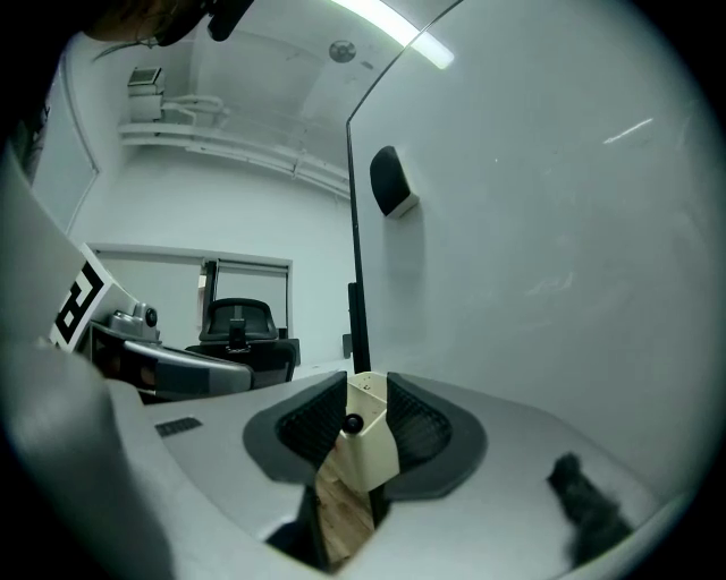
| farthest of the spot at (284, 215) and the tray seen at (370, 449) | spot at (284, 215) |
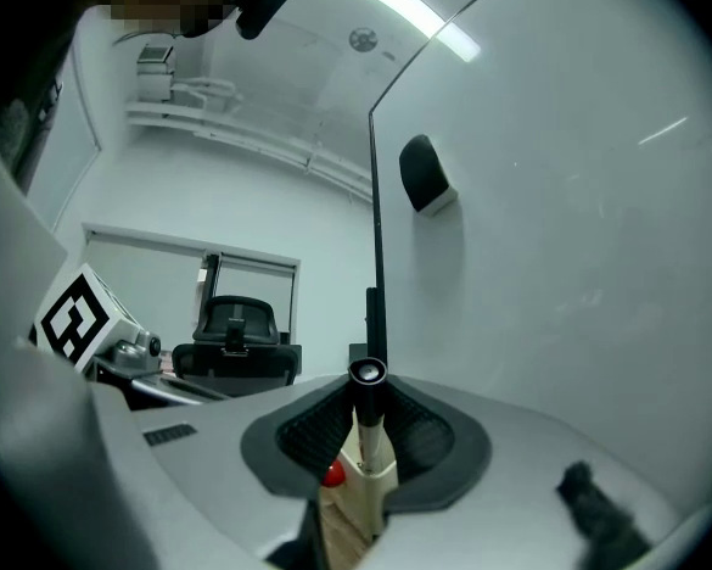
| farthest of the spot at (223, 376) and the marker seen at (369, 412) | spot at (223, 376) |
